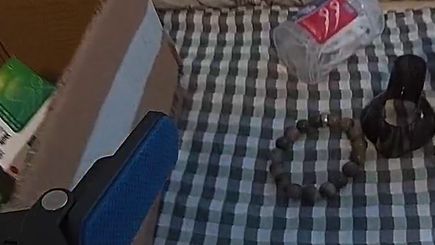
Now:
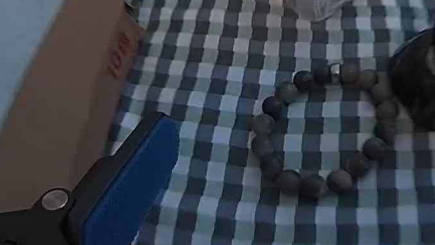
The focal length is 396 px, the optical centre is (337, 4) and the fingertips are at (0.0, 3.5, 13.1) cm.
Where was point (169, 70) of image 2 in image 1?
[208, 119]
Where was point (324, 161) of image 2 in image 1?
[318, 177]
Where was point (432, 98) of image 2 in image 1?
[387, 136]
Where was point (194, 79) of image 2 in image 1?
[226, 126]
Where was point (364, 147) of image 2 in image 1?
[343, 168]
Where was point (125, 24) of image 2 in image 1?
[176, 88]
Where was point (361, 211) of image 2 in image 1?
[342, 209]
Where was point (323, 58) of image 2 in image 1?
[316, 110]
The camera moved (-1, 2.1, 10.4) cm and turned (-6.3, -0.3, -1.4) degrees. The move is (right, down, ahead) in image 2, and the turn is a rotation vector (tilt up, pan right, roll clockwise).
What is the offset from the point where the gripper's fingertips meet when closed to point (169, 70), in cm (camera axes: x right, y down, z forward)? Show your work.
In image 1: (208, 119)
Lens distortion: significant, but it mostly cancels in the depth
With the camera's turn undone = (208, 119) rotated by (6.3, 0.3, 1.4) degrees = (211, 70)
Shift in x = 211 - 169 = 42 px
Pixels from centre = 211 - 337 = -126 px
Depth = (focal length * move right - pixels from centre * move ahead) / shift = (396 * (-1) - (-126) * 10.4) / 42 = (-396 - (-1310.4)) / 42 = 914.4 / 42 = 21.8 cm
Right of the camera: about -10.0 cm
Down from the camera: about 3.9 cm
From the fingertips = (right, down, depth) - fingertips = (-10.0, 3.9, 21.8) - (0.0, 3.5, 13.1) = (-10.0, 0.4, 8.7) cm
Is that point where the fingertips would close? no
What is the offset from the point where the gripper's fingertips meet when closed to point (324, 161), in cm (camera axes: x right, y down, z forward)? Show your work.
In image 1: (318, 177)
Lens distortion: too large to triangulate
Estimated depth: about 18.5 cm
Right of the camera: about -0.7 cm
Down from the camera: about 7.7 cm
From the fingertips = (right, down, depth) - fingertips = (-0.7, 7.7, 18.5) - (0.0, 3.5, 13.1) = (-0.7, 4.2, 5.4) cm
Is that point where the fingertips would close? no
